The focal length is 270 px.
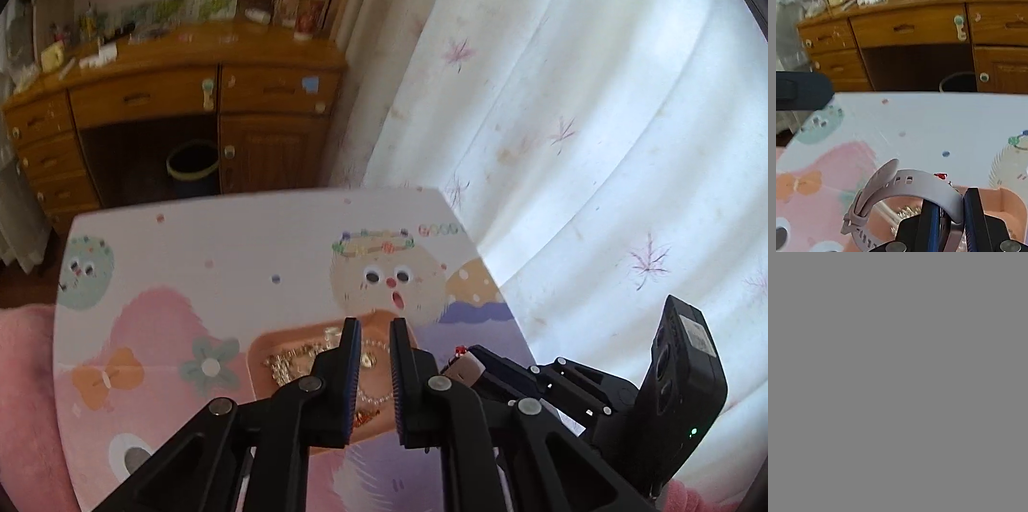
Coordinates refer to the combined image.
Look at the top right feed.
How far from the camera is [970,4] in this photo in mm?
798

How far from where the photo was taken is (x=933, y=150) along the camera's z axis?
39.6 centimetres

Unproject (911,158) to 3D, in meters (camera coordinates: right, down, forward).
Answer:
(0.014, 0.048, 0.397)

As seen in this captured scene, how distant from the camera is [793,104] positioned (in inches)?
4.89

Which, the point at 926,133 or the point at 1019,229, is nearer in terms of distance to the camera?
the point at 1019,229

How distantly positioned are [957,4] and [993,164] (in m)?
0.672

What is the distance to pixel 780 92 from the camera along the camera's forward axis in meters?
0.116

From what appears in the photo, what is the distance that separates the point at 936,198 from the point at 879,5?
1017mm

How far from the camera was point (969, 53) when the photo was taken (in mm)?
1077

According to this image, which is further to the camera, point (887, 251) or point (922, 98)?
point (922, 98)

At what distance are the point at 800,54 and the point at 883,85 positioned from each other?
1.868 ft

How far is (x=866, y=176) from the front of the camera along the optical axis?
39.6cm

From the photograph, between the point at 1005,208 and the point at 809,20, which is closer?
the point at 1005,208

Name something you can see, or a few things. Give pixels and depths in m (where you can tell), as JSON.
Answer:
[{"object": "wooden desk", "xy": [938, 26], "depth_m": 0.917}, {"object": "pale pink watch", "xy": [904, 181]}]

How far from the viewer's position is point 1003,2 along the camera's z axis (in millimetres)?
738

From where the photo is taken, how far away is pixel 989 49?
2.868ft

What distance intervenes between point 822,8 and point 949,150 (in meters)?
1.193

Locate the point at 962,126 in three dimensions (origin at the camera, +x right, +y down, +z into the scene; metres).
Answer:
(0.095, 0.001, 0.416)
